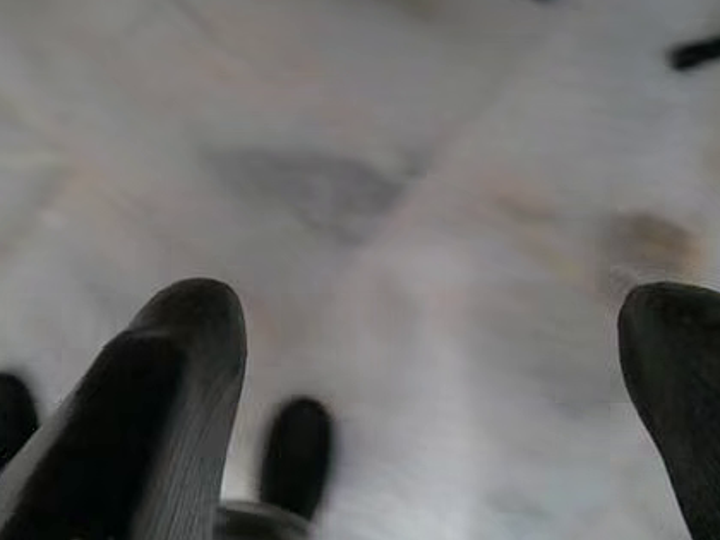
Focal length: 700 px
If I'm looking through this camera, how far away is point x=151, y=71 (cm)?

72.9

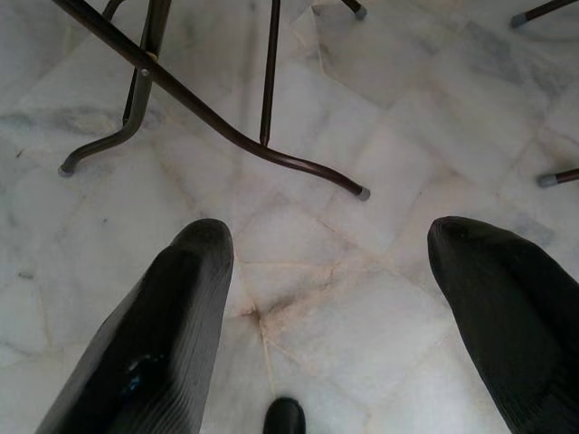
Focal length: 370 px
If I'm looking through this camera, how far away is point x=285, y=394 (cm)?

63.3

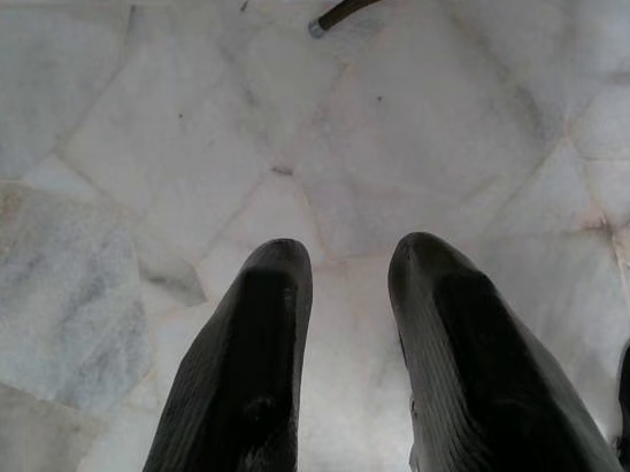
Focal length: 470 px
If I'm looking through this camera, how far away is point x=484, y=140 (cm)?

68.1

